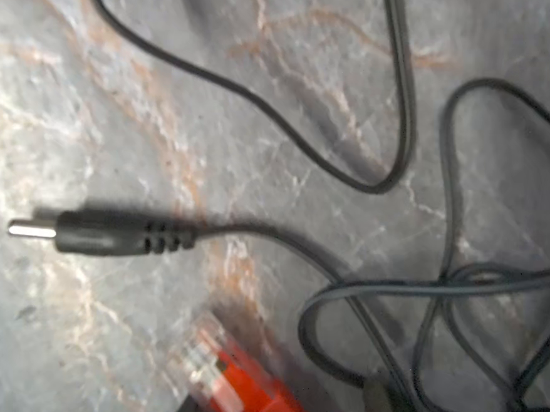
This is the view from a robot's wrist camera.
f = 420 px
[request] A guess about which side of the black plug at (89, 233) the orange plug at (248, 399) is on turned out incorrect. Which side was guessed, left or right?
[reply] left
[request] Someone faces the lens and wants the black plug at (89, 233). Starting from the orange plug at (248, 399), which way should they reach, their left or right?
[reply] right
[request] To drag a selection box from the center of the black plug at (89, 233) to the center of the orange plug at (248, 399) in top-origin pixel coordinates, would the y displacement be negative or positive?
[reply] positive
